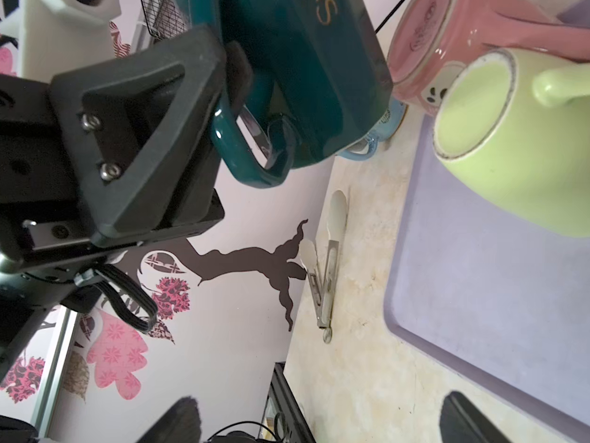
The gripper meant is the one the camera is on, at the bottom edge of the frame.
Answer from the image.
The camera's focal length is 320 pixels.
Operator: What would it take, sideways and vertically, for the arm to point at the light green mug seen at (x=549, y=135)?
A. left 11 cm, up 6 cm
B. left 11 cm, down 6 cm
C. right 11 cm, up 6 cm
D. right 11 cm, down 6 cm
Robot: C.
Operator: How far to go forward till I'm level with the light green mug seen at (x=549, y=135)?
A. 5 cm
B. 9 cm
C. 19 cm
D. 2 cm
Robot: B.
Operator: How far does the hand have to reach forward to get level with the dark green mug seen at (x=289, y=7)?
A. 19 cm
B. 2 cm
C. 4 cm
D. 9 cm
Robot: D.
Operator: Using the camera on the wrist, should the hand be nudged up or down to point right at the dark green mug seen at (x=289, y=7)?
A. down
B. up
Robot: B.
